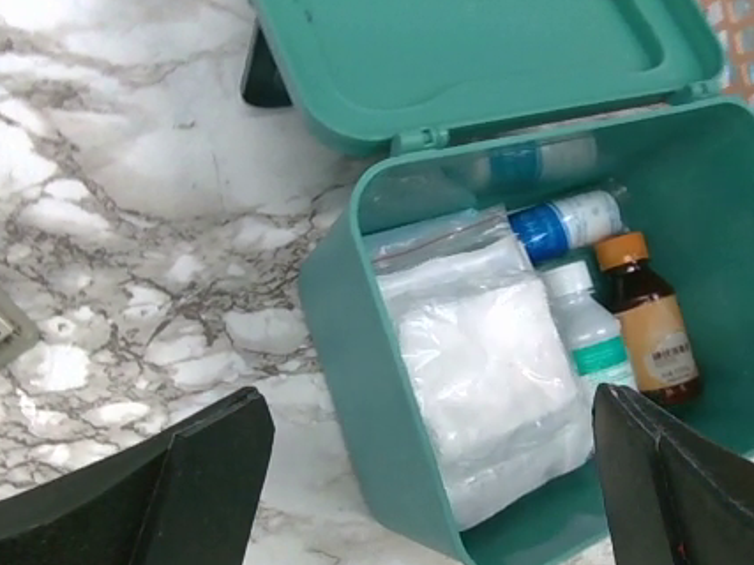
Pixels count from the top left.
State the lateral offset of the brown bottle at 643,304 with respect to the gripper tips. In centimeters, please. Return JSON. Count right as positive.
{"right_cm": 10.8}
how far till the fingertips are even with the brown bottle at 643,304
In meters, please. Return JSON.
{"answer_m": 0.168}
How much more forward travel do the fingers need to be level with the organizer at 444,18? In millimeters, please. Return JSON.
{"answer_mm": 224}
